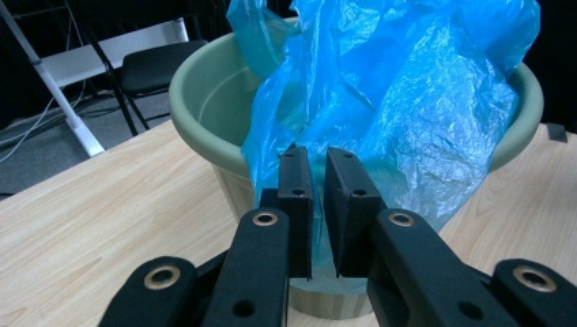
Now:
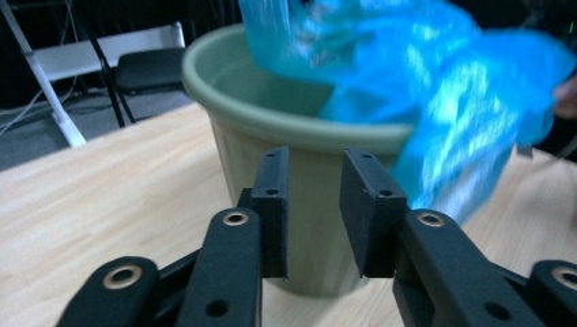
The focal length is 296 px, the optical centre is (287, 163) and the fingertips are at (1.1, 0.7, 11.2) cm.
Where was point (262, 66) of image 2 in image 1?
[257, 73]
